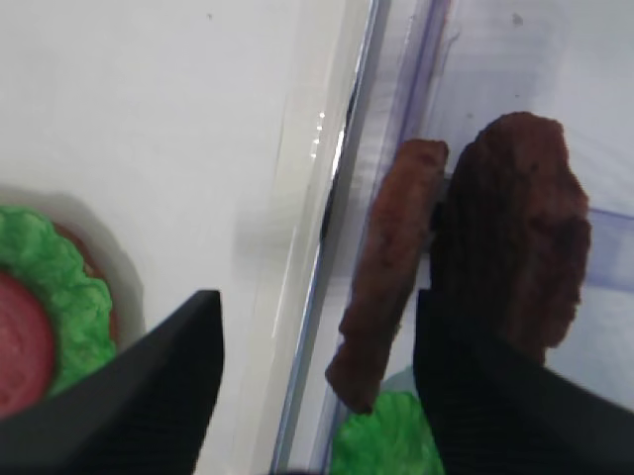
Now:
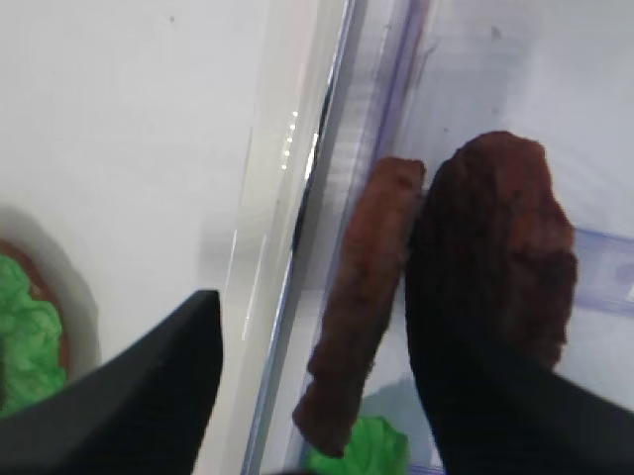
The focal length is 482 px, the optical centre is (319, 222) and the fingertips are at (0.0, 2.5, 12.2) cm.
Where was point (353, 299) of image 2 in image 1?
[379, 264]
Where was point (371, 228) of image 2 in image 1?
[396, 200]
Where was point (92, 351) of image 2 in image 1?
[138, 327]
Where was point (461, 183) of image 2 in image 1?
[483, 162]
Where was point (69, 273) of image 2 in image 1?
[118, 255]
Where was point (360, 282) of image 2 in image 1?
[386, 249]
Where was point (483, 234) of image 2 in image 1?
[504, 207]
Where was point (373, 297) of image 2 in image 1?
[398, 263]
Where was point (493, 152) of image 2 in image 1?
[513, 130]
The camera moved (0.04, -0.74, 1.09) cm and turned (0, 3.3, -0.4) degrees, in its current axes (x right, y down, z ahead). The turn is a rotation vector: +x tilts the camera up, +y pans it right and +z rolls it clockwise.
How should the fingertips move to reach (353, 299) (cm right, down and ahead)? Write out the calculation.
Match in image 1: (379, 264)
Lens distortion: small
With the camera's turn undone = (379, 264) rotated by (0, -3.3, 0.4) degrees = (351, 264)
Parallax in y = 264 - 299 = -35 px
Pixels from centre = 264 - 222 = 42 px
Depth = (focal length × move down - pixels from centre × move ahead) / parallax = (482 × (-0.74) - 42 × 1.09) / (-35) = (-356.68 - 45.78) / (-35) = -402.46 / (-35) = 11.5 cm
Right of the camera = (x - centre x) × depth / focal length = (353 - 319) × 11.5 / 482 = 0.8 cm
Down from the camera = (y - centre y) × depth / focal length = (299 - 222) × 11.5 / 482 = 1.8 cm
From the fingertips = (right, down, depth) - fingertips = (0.8, 1.8, 11.5) - (0.0, 2.5, 12.2) = (0.8, -0.7, -0.7) cm
Between the fingers? yes
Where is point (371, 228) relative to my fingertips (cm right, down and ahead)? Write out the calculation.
Match in image 1: (396, 200)
Lens distortion: small
With the camera's turn undone = (396, 200) rotated by (0, -3.3, 0.4) degrees = (368, 201)
Parallax in y = 201 - 228 = -27 px
Pixels from centre = 201 - 222 = -21 px
Depth = (focal length × move down - pixels from centre × move ahead) / parallax = (482 × (-0.74) - (-21) × 1.09) / (-27) = (-356.68 - (-22.89)) / (-27) = -333.79 / (-27) = 12.4 cm
Right of the camera = (x - centre x) × depth / focal length = (371 - 319) × 12.4 / 482 = 1.3 cm
Down from the camera = (y - centre y) × depth / focal length = (228 - 222) × 12.4 / 482 = 0.2 cm
From the fingertips = (right, down, depth) - fingertips = (1.3, 0.2, 12.4) - (0.0, 2.5, 12.2) = (1.3, -2.3, 0.2) cm
Between the fingers? no
